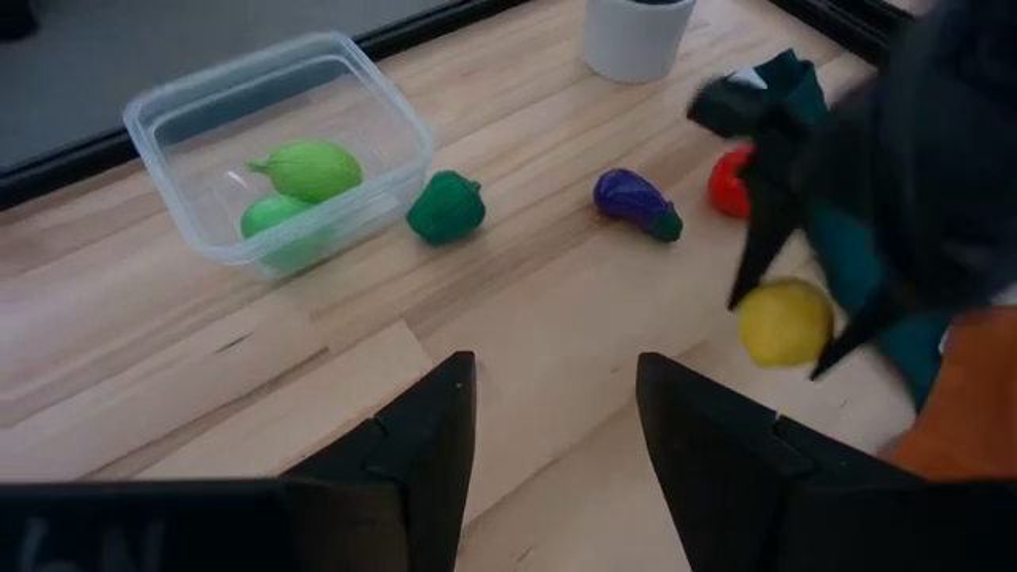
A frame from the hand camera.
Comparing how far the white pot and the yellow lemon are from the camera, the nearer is the yellow lemon.
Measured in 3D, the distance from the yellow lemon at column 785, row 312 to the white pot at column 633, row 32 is thirteen inches.
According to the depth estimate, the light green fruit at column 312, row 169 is fourteen inches from the camera.
